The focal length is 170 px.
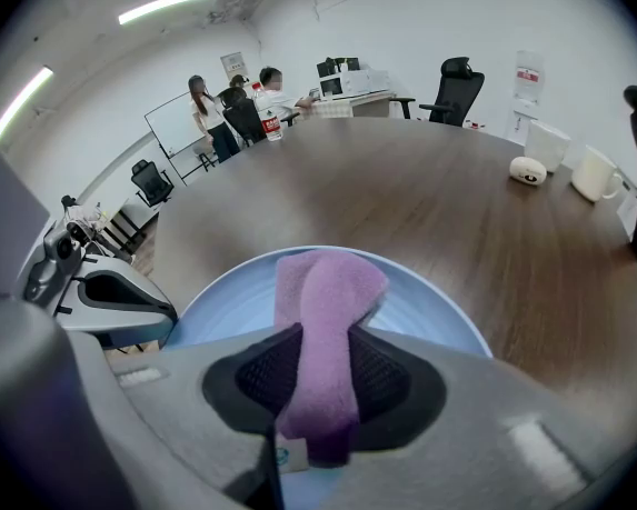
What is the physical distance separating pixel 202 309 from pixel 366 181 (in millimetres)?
269

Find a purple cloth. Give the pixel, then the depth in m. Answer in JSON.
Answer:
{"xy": [325, 319], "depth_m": 0.100}

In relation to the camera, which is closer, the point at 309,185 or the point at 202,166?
the point at 309,185

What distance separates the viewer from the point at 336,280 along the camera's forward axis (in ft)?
0.36

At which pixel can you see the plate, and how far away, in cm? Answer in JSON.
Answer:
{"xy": [430, 308], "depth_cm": 9.9}

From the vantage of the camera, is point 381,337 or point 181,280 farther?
point 181,280

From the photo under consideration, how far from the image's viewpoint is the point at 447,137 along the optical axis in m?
0.29

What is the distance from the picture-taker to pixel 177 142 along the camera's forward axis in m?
2.19

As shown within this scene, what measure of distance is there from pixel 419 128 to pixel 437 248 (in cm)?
43.9

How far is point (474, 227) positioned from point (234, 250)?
30.2 centimetres

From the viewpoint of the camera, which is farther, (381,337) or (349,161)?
(349,161)

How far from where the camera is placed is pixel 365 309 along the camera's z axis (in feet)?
0.35

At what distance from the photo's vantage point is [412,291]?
0.356ft

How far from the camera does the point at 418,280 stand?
0.339ft

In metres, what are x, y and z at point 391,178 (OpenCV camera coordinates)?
(0.114, -0.118, 0.233)

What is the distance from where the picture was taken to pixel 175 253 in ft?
0.86

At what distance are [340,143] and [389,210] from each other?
297mm

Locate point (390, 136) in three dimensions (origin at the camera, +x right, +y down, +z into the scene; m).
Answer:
(0.183, -0.299, 0.347)

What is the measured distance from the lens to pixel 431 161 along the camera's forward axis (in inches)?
9.40
